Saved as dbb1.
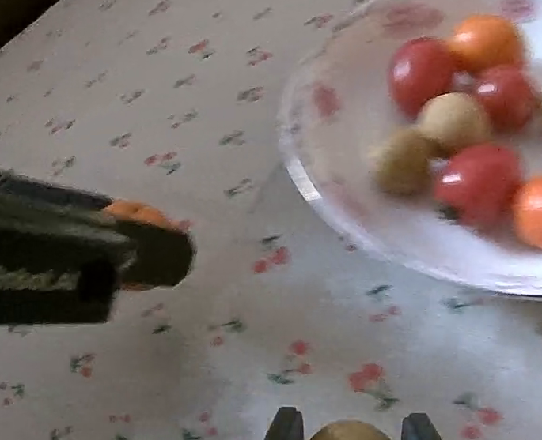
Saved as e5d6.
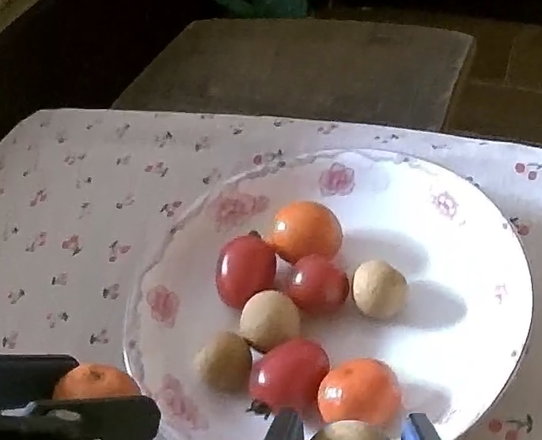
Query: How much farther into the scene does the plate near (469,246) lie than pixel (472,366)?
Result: around 1.7 inches
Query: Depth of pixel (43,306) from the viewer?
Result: around 13.3 inches
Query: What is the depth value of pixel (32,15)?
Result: around 20.9 inches
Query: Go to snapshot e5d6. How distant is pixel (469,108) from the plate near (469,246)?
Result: around 22.8 inches
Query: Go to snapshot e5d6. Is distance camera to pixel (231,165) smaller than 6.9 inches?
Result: no
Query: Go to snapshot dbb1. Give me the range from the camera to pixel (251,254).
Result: around 9.4 inches
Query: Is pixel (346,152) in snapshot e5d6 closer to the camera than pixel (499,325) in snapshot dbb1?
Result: no
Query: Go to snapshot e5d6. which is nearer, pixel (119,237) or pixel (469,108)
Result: pixel (119,237)
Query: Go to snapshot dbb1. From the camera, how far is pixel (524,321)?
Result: around 7.6 inches
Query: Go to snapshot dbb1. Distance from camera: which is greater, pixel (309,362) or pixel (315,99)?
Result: pixel (315,99)
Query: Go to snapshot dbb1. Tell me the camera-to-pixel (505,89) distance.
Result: around 8.9 inches
